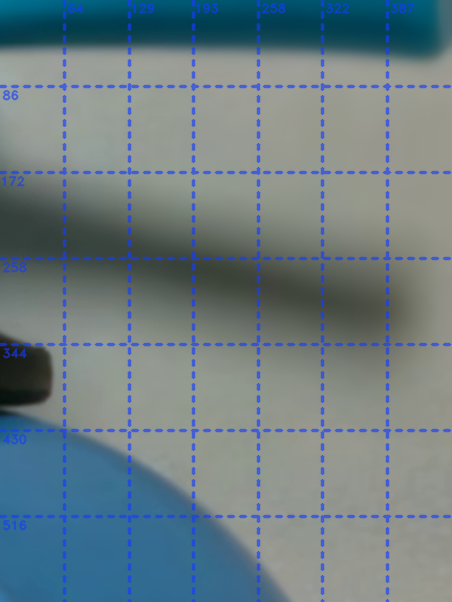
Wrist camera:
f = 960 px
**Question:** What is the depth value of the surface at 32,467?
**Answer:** 88 mm

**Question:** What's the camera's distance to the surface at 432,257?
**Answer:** 199 mm

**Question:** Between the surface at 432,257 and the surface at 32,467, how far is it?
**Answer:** 128 mm

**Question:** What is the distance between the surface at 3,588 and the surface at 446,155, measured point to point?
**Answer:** 156 mm

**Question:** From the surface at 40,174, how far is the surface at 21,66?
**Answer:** 24 mm

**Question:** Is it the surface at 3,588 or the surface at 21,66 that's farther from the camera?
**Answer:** the surface at 21,66

